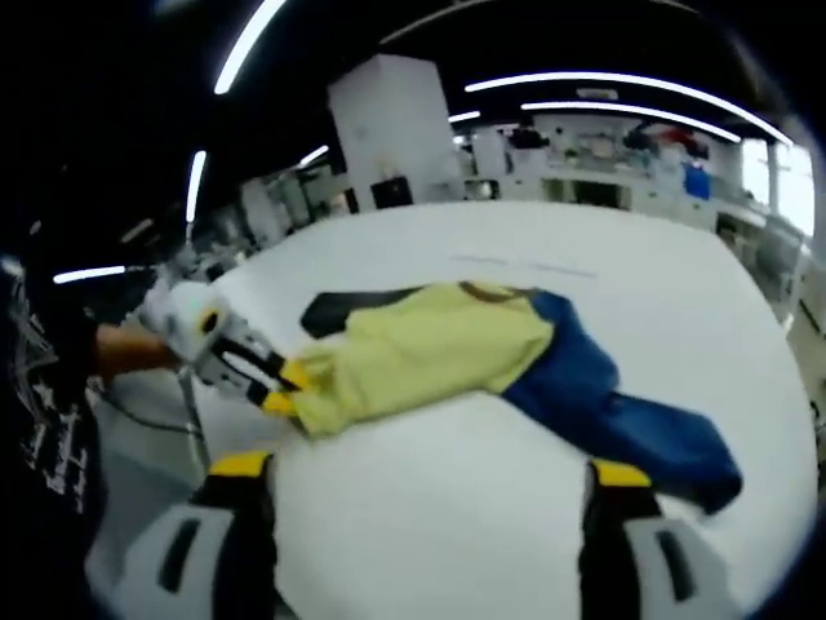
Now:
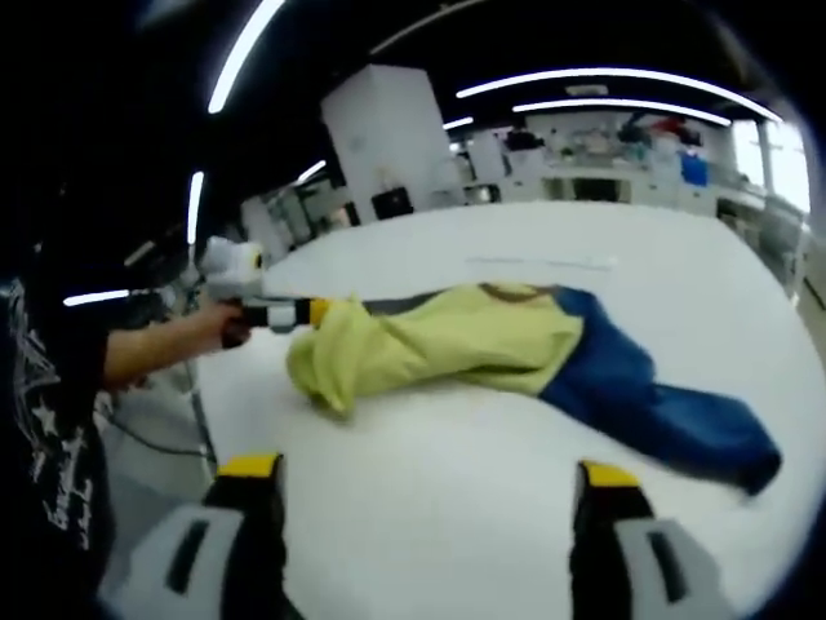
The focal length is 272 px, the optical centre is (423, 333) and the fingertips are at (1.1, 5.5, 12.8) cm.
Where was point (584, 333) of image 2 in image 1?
[553, 338]
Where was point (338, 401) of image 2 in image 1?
[322, 395]
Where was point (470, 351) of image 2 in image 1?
[443, 349]
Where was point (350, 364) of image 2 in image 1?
[332, 357]
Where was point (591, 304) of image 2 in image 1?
[565, 309]
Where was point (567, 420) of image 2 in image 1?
[530, 424]
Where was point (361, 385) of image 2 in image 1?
[343, 378]
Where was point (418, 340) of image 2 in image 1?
[397, 335]
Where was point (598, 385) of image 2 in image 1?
[560, 390]
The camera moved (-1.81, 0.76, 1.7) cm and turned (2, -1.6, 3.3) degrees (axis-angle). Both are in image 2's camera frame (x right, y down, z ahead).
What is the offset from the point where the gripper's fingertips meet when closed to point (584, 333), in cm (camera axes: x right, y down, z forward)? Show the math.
Same point in image 1: (553, 338)
Lens distortion: too large to triangulate
Depth ≈ 25.2 cm
Right of the camera ≈ 16.9 cm
Down from the camera ≈ 0.1 cm
Offset = (right, down, depth) - fingertips = (16.9, 0.1, 25.2) - (1.1, 5.5, 12.8) = (15.8, -5.4, 12.4) cm
Between the fingers? no
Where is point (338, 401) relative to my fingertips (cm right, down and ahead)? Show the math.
Same point in image 1: (322, 395)
Lens distortion: small
Corrected for the turn = (322, 395) rotated by (-2, 1.6, -3.3) degrees = (334, 410)
Shift in y = 410 - 401 = 9 px, too small to triangulate
Depth ≈ 27.3 cm
Right of the camera ≈ -9.0 cm
Down from the camera ≈ 7.2 cm
Offset = (right, down, depth) - fingertips = (-9.0, 7.2, 27.3) - (1.1, 5.5, 12.8) = (-10.1, 1.7, 14.5) cm
Between the fingers? no
